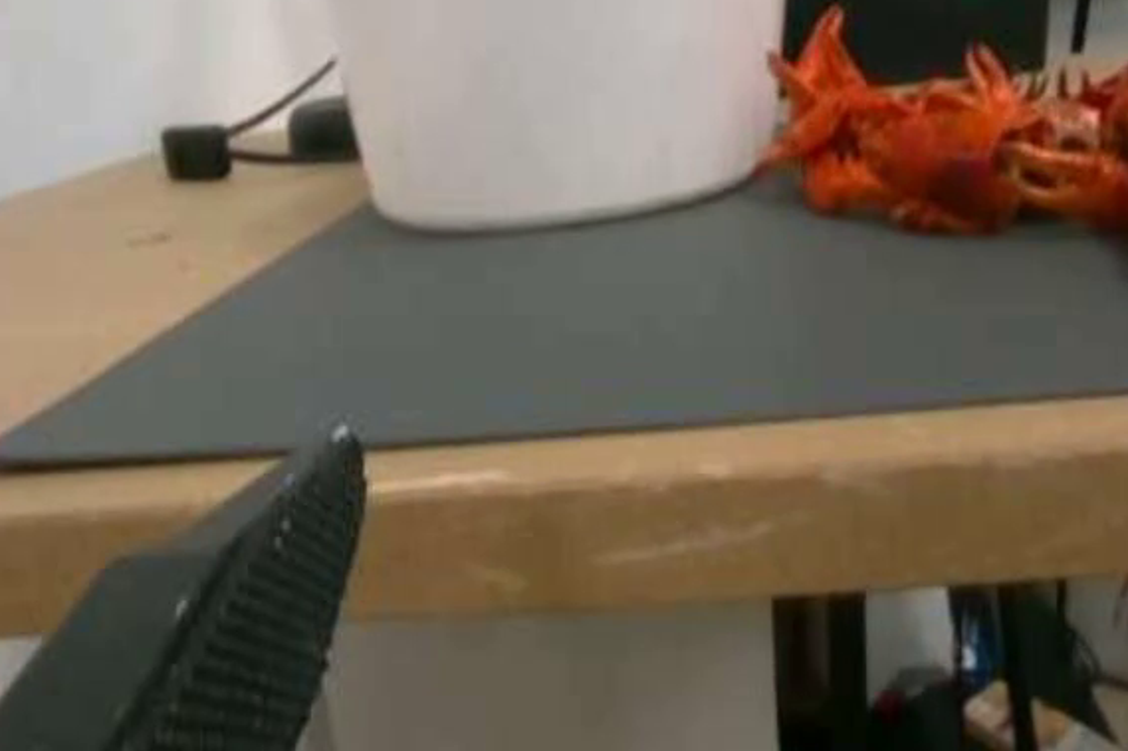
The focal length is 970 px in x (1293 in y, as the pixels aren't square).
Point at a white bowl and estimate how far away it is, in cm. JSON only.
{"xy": [548, 60], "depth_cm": 35.0}
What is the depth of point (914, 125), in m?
0.329
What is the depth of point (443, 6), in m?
0.349
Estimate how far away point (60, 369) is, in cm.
29.8
